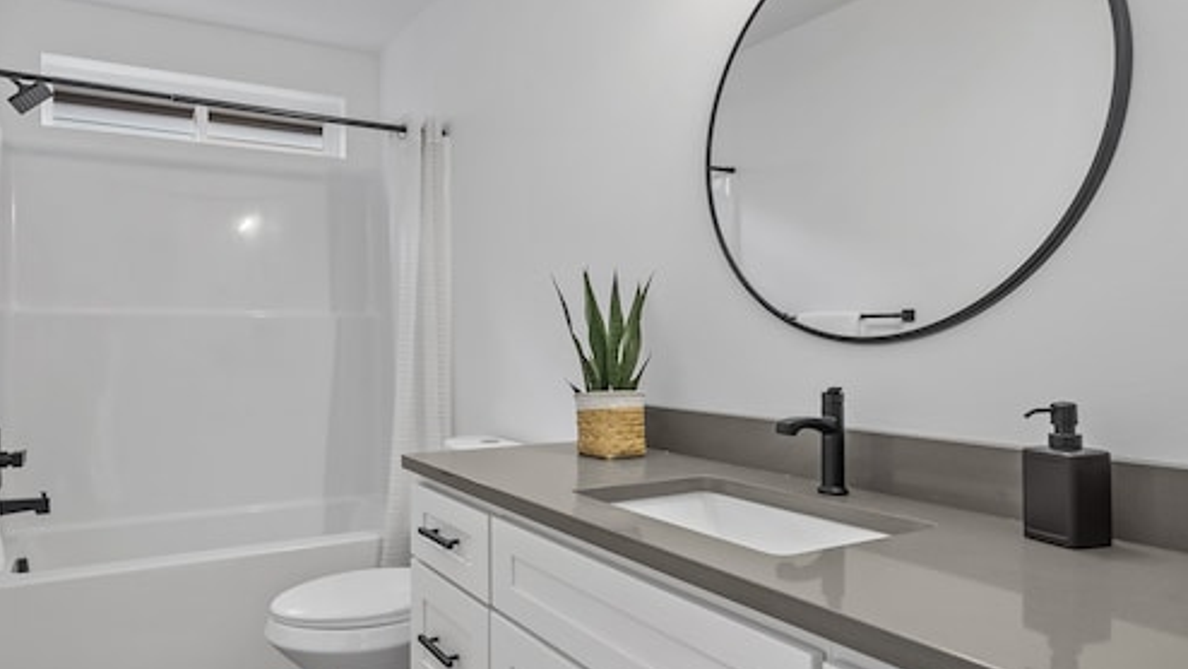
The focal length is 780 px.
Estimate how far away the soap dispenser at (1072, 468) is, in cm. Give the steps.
Opposite edges: (1067, 401), (1067, 548)
Real size ≈ 17.7 cm
Size in pixels = 548 − 401 = 147 px
Depth = focal length × real size / size in pixels = 780 × 17.7 / 147 = 93.9 cm
